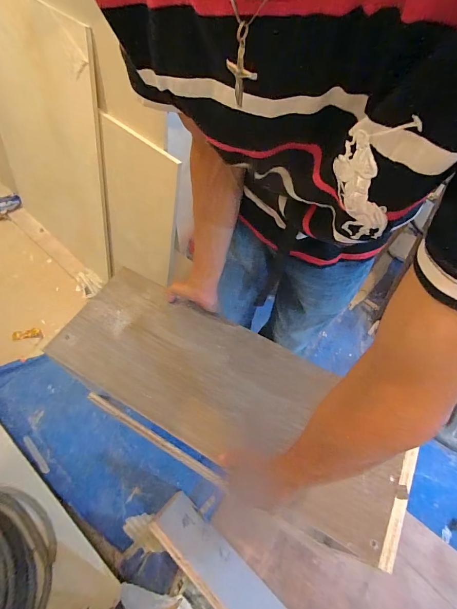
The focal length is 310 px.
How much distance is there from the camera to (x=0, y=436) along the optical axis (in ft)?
3.394

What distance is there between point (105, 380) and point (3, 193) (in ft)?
5.526

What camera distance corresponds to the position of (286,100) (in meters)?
0.195

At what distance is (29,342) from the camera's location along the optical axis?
1.265 metres

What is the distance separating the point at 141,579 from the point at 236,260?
35.78 inches

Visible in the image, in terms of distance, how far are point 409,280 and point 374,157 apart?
75 millimetres

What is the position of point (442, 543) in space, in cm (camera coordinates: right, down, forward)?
(71.0, 79.0, 102.9)

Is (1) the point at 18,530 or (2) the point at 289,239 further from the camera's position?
(1) the point at 18,530

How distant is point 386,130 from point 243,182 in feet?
1.168

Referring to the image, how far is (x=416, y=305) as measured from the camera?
0.587ft

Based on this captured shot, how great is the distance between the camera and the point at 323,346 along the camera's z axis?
1.289m

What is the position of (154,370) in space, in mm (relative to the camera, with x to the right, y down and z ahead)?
(-142, 128, 601)

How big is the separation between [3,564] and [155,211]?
3.400 feet

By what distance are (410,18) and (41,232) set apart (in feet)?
5.760

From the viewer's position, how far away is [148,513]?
38.23 inches

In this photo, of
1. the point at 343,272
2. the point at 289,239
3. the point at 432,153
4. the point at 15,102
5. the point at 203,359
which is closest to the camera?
the point at 432,153

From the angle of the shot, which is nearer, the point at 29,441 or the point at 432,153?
the point at 432,153

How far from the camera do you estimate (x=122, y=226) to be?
106.4 cm

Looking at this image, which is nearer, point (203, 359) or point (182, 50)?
point (182, 50)

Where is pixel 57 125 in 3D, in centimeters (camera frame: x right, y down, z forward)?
(-59.9, -62.6, 108.7)

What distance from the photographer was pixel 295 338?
76.8 centimetres

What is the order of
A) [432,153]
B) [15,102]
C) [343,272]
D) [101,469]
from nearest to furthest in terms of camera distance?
[432,153], [343,272], [101,469], [15,102]

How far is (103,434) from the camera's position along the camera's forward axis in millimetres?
1113
